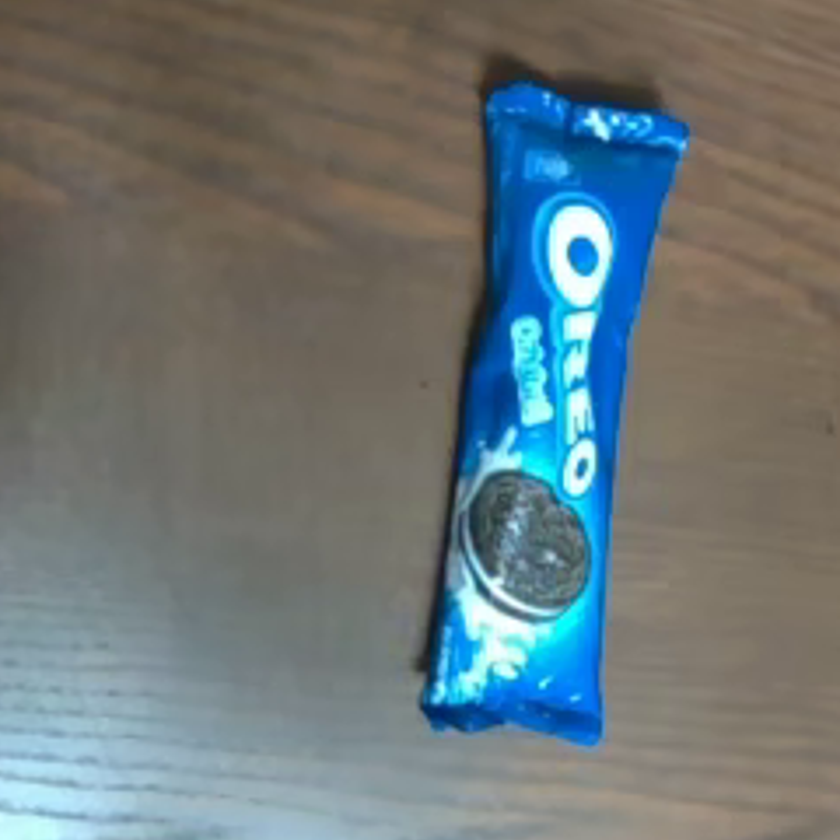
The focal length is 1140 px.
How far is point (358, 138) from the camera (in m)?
0.345
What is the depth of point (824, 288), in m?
0.401
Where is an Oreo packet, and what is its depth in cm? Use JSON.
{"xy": [582, 159], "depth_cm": 34.2}
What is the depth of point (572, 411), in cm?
34.3
